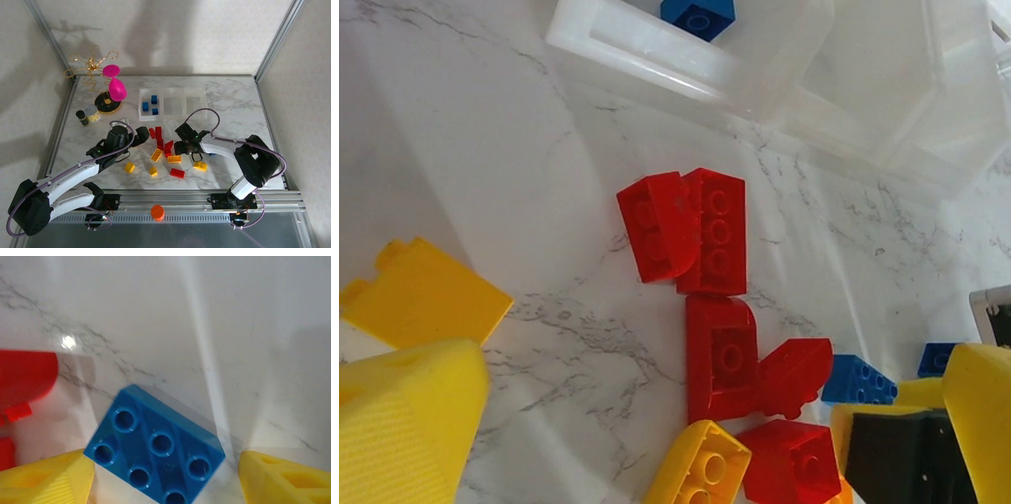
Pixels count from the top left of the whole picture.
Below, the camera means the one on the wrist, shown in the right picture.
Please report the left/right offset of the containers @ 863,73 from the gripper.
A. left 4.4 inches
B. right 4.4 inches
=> B.
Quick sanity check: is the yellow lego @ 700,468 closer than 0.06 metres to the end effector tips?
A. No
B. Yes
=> A.
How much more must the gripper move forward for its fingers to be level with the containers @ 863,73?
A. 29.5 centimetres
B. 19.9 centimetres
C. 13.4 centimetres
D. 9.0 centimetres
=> A.
